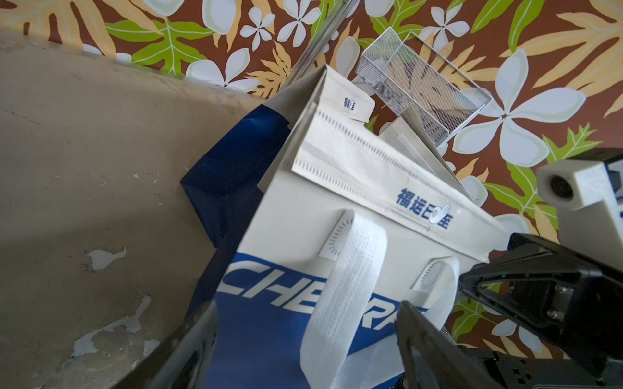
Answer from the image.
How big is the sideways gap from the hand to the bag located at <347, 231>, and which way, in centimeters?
Something like 1.9 cm right.

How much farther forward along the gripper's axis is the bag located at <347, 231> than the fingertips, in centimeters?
Around 2.7 cm forward.

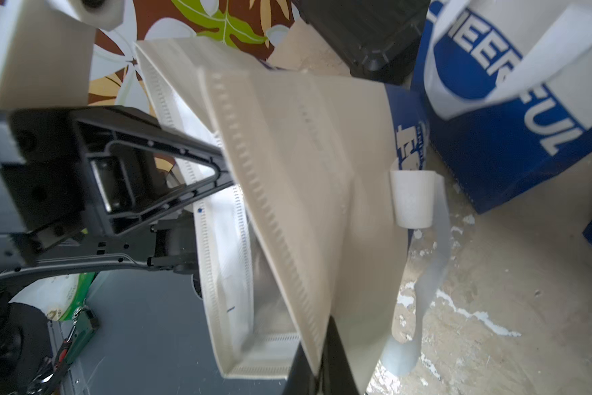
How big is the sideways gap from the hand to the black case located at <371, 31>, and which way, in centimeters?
Something like 8.8 cm right.

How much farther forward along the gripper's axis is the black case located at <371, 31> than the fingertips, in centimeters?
Around 40.4 cm forward.

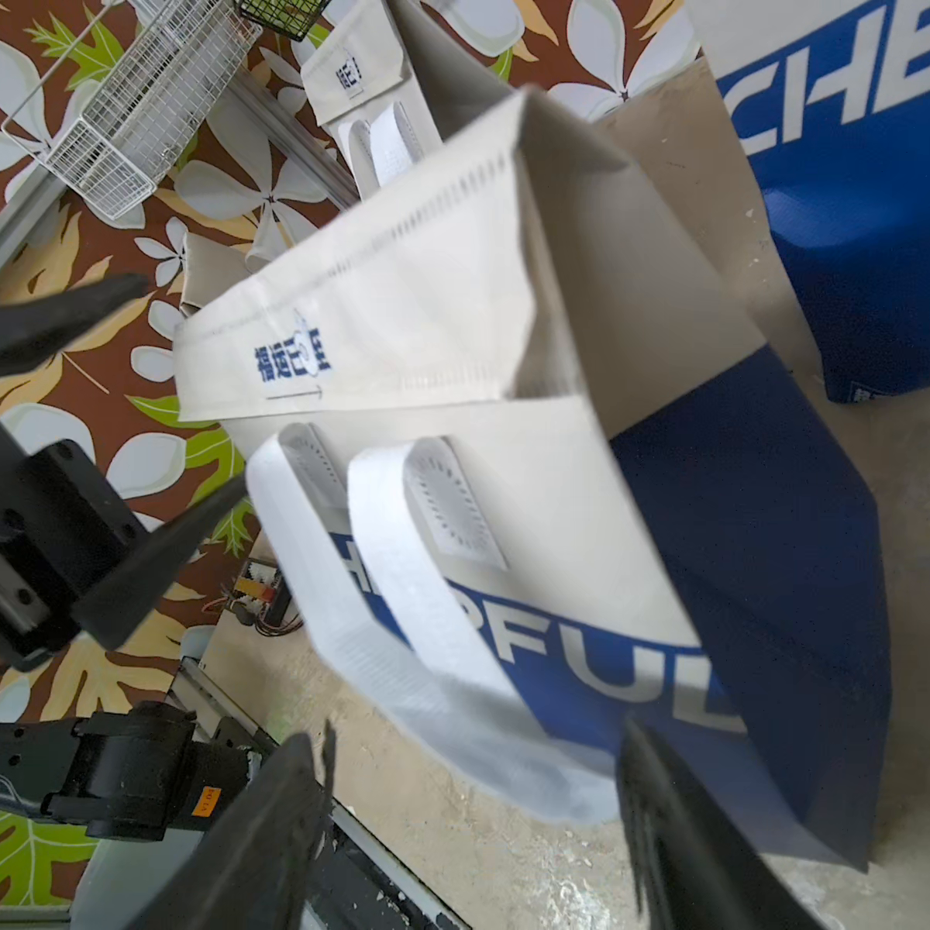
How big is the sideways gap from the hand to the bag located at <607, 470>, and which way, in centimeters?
Something like 2.2 cm right.

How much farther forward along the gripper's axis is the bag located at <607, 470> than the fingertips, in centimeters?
Around 1.3 cm forward.

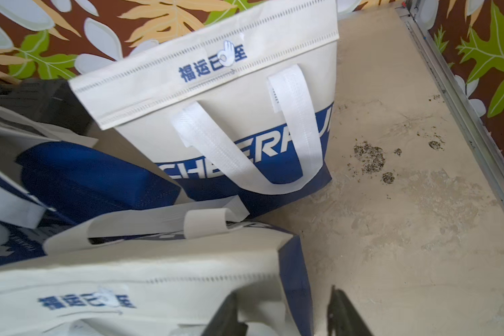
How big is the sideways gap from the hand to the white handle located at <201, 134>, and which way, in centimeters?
Something like 6.7 cm left.

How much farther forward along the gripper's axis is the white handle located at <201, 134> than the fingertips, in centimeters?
Around 11.2 cm forward.

